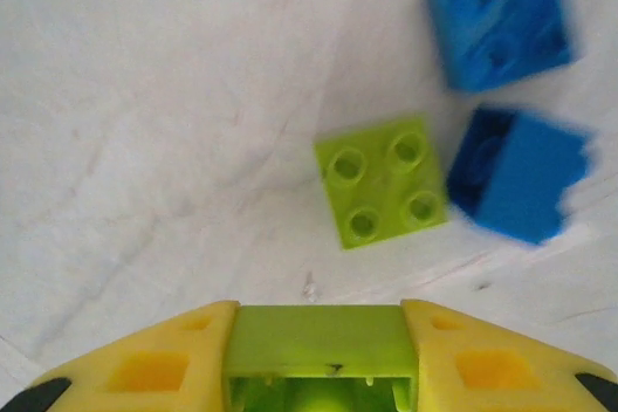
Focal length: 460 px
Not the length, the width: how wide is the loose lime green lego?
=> 3.1 centimeters.
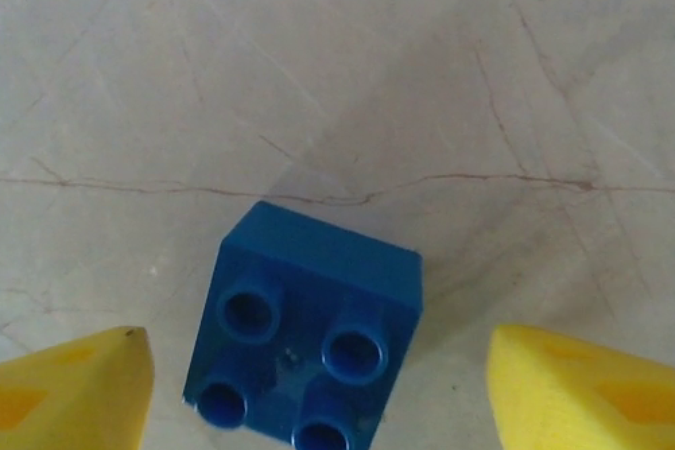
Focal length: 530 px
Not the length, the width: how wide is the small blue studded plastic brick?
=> 3.2 centimeters.
